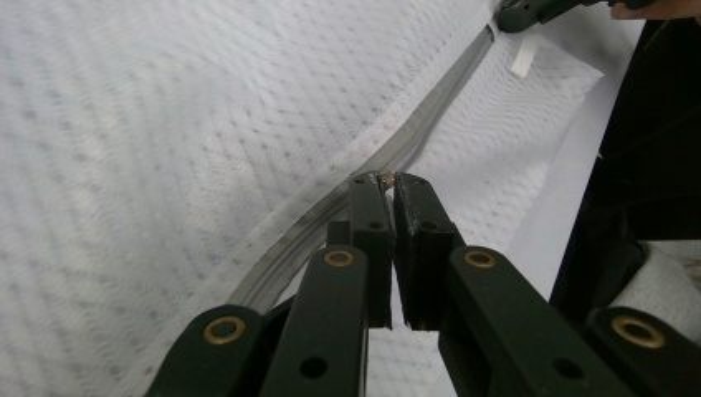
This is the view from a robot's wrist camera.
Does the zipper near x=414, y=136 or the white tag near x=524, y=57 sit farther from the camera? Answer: the white tag
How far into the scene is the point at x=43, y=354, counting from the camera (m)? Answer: about 0.087m
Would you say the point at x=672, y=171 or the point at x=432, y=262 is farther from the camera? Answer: the point at x=672, y=171
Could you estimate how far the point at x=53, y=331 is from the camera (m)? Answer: about 0.088m
